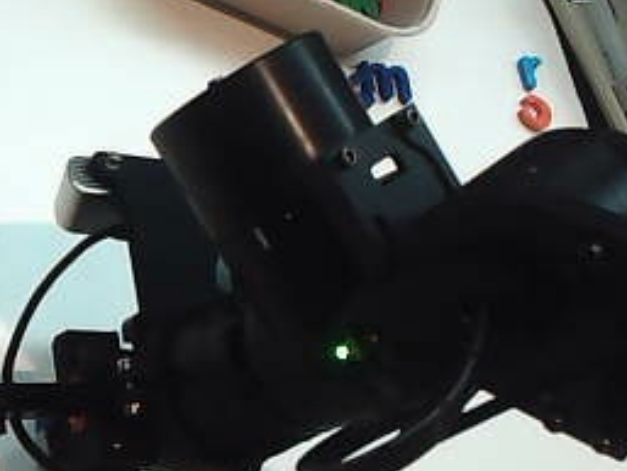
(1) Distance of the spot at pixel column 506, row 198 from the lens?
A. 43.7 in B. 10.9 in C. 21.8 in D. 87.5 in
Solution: B
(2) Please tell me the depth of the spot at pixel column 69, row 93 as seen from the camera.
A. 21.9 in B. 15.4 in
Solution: A
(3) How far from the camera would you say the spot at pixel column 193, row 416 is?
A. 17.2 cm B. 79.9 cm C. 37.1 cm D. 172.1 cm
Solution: C
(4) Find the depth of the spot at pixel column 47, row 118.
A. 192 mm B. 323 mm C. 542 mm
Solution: C
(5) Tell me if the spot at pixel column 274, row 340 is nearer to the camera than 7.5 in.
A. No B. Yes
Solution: A
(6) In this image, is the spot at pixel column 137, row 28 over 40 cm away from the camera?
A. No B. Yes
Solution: B
